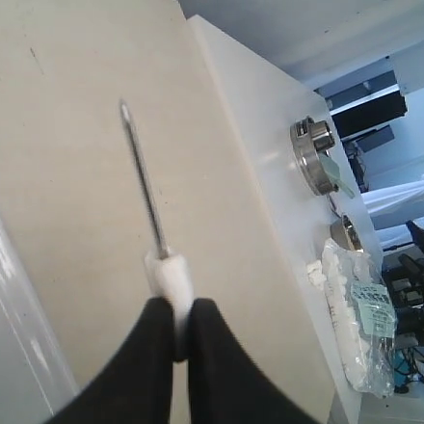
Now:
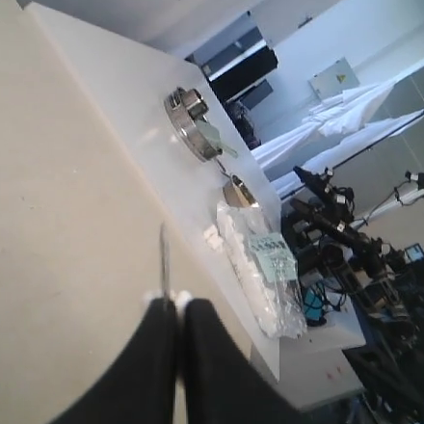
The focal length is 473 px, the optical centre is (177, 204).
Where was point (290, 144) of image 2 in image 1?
[403, 196]
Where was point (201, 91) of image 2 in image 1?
[329, 124]
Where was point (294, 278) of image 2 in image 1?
[391, 336]
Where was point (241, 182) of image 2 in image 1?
[350, 224]
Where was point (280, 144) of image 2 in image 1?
[392, 194]
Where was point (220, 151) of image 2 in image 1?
[336, 188]
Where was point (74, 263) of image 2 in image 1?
[193, 263]
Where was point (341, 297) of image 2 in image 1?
out of view
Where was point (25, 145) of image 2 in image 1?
[170, 143]
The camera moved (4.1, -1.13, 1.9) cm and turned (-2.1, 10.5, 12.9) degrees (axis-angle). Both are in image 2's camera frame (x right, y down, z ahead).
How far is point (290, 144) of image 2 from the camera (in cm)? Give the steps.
In image 1: (403, 196)
Lens distortion: small
Corrected for the turn = (403, 196) rotated by (2.1, -10.5, -12.9) degrees = (297, 142)
Shift in x = 297 - 290 = 7 px, too small to triangulate
Estimated depth: about 361.9 cm
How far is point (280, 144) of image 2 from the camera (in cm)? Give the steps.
In image 1: (392, 194)
Lens distortion: small
Corrected for the turn = (392, 194) rotated by (2.1, -10.5, -12.9) degrees = (287, 142)
Shift in x = 287 - 280 = 7 px, too small to triangulate
Estimated depth: about 365.6 cm
